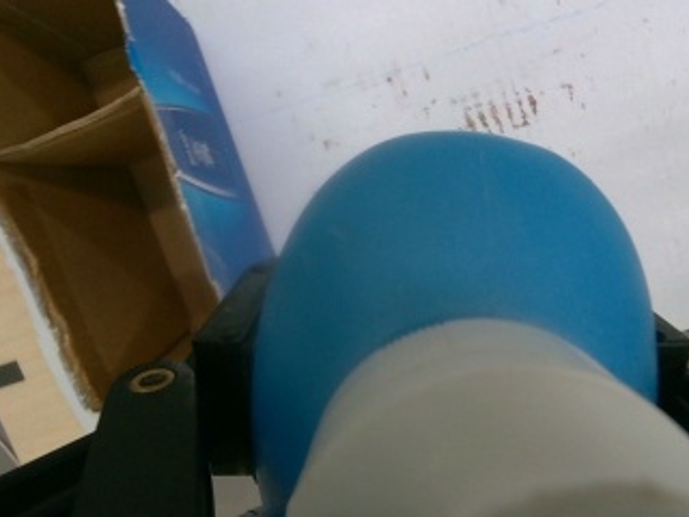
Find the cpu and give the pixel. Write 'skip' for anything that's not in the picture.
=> skip
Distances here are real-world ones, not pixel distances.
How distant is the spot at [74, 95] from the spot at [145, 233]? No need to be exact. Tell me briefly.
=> Straight line: 12 cm.
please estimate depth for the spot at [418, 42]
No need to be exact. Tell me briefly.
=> Somewhere near 40 cm.
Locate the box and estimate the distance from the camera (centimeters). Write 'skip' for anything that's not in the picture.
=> [76, 216], 33 cm
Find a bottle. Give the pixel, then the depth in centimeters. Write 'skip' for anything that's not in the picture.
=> [455, 248], 8 cm
